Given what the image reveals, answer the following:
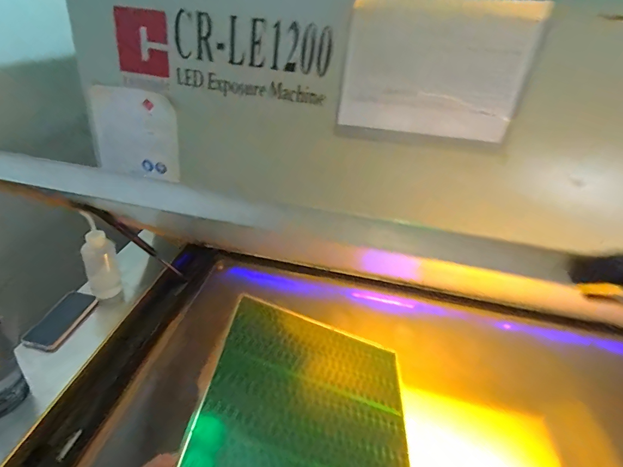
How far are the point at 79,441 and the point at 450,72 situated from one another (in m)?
0.926

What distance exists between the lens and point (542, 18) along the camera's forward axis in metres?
0.614

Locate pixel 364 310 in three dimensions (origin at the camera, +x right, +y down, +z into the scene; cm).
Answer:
(17.1, 26.0, 126.3)

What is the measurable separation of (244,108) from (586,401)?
3.990 feet

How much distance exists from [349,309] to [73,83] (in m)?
1.030

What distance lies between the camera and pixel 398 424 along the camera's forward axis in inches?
28.92

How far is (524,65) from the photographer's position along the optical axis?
64.9 centimetres

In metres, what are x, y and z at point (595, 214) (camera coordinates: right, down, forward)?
(0.559, -0.038, 0.788)

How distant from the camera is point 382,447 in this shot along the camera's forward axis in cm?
67.8

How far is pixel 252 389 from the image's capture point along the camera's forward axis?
0.662 meters

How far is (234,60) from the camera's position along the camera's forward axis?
693 mm

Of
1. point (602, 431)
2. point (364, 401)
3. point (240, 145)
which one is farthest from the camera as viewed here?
point (602, 431)

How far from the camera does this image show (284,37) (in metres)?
0.666

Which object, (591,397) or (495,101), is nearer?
(495,101)

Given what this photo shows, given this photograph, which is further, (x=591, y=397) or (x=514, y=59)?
(x=591, y=397)

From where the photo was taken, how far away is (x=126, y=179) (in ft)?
2.722

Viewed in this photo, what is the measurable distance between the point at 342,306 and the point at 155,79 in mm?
871

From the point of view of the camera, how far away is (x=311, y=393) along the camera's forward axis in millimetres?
705

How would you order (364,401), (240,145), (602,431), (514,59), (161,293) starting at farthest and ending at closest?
(602,431) → (161,293) → (240,145) → (364,401) → (514,59)

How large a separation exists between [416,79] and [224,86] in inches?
14.39

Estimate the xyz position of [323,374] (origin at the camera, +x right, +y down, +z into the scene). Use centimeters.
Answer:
(2.2, 28.6, 75.3)

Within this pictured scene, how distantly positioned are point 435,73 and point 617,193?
1.397ft

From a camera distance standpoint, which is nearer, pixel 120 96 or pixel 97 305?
pixel 120 96
